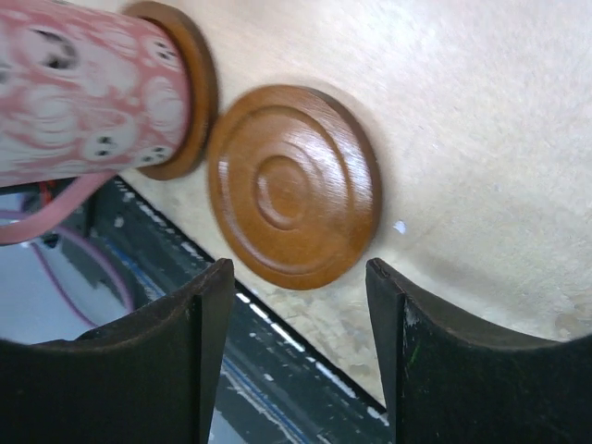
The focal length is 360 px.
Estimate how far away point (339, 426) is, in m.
0.223
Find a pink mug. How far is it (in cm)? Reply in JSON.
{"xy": [95, 104], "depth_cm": 16.5}
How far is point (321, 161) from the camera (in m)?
0.179
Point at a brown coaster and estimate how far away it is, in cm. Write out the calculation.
Pixel: (294, 178)
Edge pixels: (294, 87), (294, 289)
Apparent size = 289 - 87 = 202 px
Real size ≈ 10.6 cm
Depth = focal length · real size / apparent size = 360 · 10.6 / 202 = 18.9 cm
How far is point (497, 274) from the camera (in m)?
0.154
